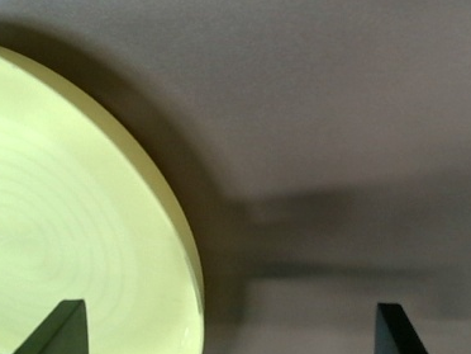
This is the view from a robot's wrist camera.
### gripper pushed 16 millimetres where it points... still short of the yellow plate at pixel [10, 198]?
Yep.

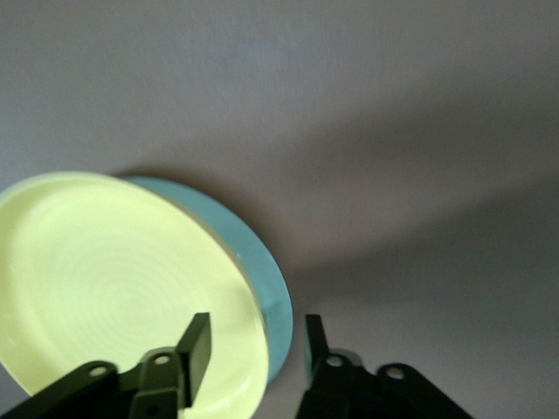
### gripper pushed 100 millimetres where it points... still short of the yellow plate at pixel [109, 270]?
Nope.

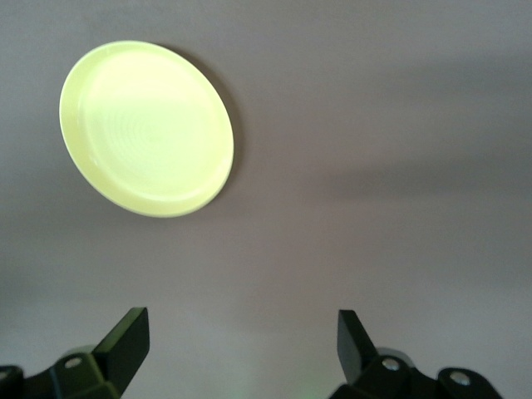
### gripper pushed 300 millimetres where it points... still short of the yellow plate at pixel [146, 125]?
Nope.

